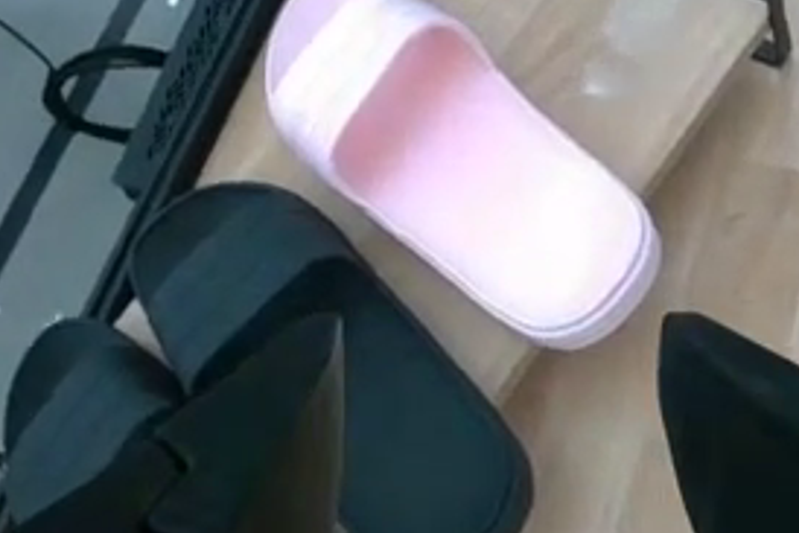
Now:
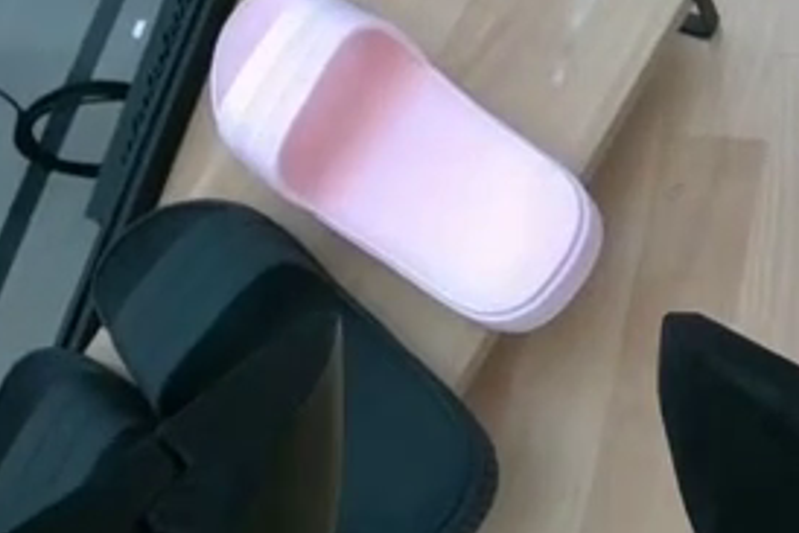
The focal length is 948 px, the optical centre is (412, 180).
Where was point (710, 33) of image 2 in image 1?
[780, 61]
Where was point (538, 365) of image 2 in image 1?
[578, 383]
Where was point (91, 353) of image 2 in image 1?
[122, 327]
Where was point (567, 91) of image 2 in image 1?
[633, 108]
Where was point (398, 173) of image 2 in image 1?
[454, 175]
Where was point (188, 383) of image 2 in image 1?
[220, 370]
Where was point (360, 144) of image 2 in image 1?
[417, 141]
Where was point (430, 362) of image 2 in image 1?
[470, 371]
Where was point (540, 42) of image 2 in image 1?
[609, 54]
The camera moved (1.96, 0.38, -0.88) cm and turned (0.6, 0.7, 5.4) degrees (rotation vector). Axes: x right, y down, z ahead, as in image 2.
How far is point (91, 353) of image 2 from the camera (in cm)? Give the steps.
Match in image 1: (122, 327)
Lens distortion: small
Corrected for the turn = (122, 327) rotated by (-0.6, -0.7, -5.4) degrees = (124, 365)
Disparity in x = 124 - 91 = 33 px
Pixels from centre = 124 - 412 = -288 px
Depth = (focal length · move right - pixels from centre · move ahead) / disparity = (948 · 1.96 - (-288) · (-0.88)) / 33 = (1858.08 - 253.44) / 33 = 1604.64 / 33 = 48.6 cm
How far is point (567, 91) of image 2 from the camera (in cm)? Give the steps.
Match in image 1: (633, 108)
Lens distortion: small
Corrected for the turn = (633, 108) rotated by (-0.6, -0.7, -5.4) degrees = (613, 98)
Disparity in x = 613 - 567 = 46 px
Pixels from centre = 613 - 412 = 201 px
Depth = (focal length · move right - pixels from centre · move ahead) / disparity = (948 · 1.96 - 201 · (-0.88)) / 46 = (1858.08 - (-176.88)) / 46 = 2034.96 / 46 = 44.2 cm
